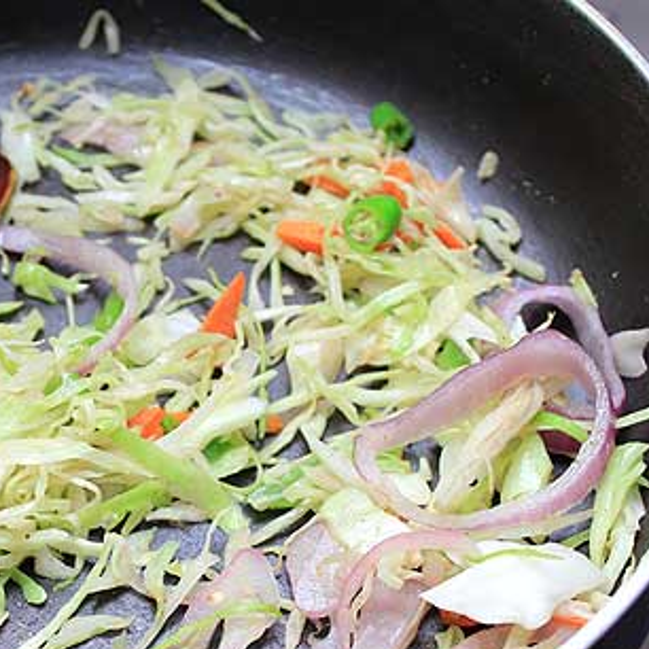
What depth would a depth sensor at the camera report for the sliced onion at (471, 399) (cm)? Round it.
39 centimeters
